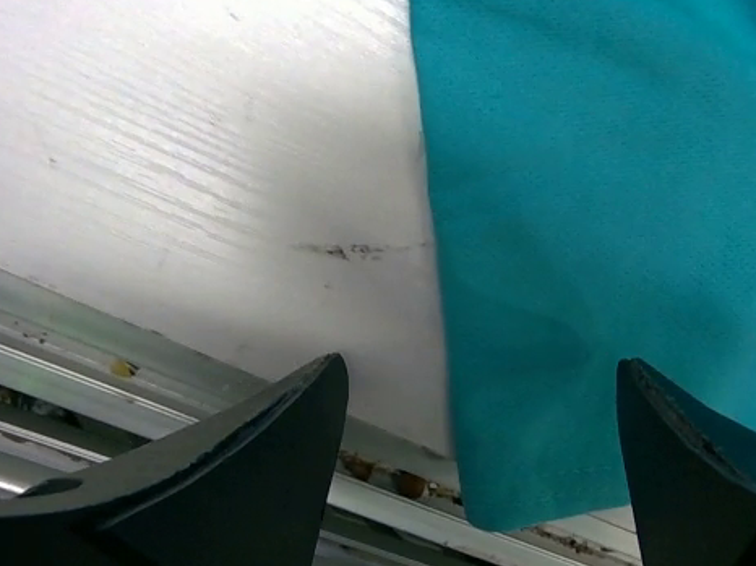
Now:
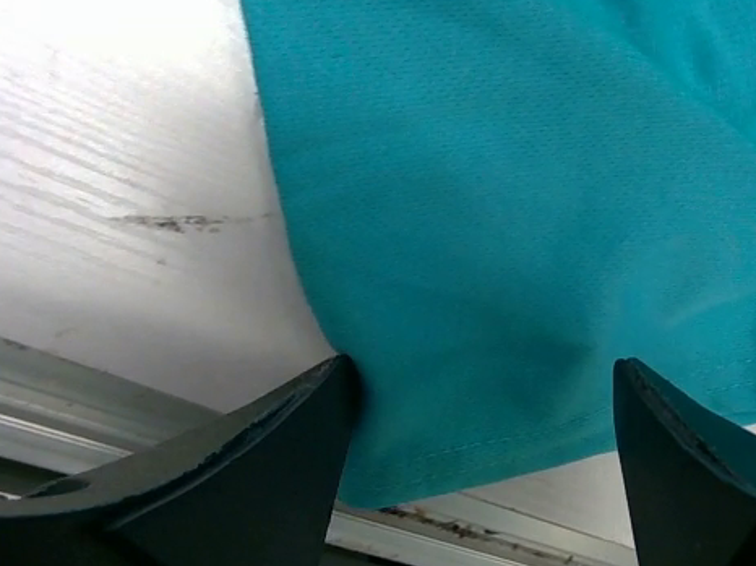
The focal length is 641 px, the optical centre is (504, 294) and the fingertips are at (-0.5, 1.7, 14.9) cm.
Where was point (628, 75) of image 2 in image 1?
out of view
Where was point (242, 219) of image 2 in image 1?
[401, 248]
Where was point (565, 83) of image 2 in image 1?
[715, 120]
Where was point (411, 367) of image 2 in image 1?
[542, 391]
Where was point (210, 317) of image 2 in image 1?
[365, 338]
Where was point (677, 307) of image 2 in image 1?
out of view
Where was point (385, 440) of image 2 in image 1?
[516, 457]
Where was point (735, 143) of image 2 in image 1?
out of view
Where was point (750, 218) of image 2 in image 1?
out of view
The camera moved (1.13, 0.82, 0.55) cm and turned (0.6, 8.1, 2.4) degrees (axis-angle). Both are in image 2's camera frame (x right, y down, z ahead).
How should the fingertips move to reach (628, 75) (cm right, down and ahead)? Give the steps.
Same point in image 1: out of view, so can't triangulate
Estimated depth ≈ 14.0 cm
Right of the camera = (x - centre x) × depth / focal length = (628 - 504) × 14.0 / 641 = 2.7 cm
Down from the camera = (y - centre y) × depth / focal length = (75 - 294) × 14.0 / 641 = -4.8 cm
From the fingertips = (right, down, depth) - fingertips = (2.7, -4.8, 14.0) - (-0.5, 1.7, 14.9) = (3.2, -6.5, -0.9) cm
If I closed now, would that point be between the fingertips? no
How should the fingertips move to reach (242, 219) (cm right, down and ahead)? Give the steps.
Same point in image 1: (401, 248)
Lens distortion: small
Without the rotation = (401, 248) rotated by (-0.6, -8.1, -2.4) degrees = (304, 260)
Shift in x = 304 - 242 = 62 px
Pixels from centre = 304 - 504 = -200 px
Depth = (focal length × move right - pixels from centre × move ahead) / shift = (641 × 1.13 - (-200) × 0.55) / 62 = (724.33 - (-110)) / 62 = 834.33 / 62 = 13.5 cm
Right of the camera = (x - centre x) × depth / focal length = (242 - 504) × 13.5 / 641 = -5.5 cm
Down from the camera = (y - centre y) × depth / focal length = (219 - 294) × 13.5 / 641 = -1.6 cm
From the fingertips = (right, down, depth) - fingertips = (-5.5, -1.6, 13.5) - (-0.5, 1.7, 14.9) = (-5.0, -3.3, -1.4) cm
If I closed now, would that point be between the fingertips? no
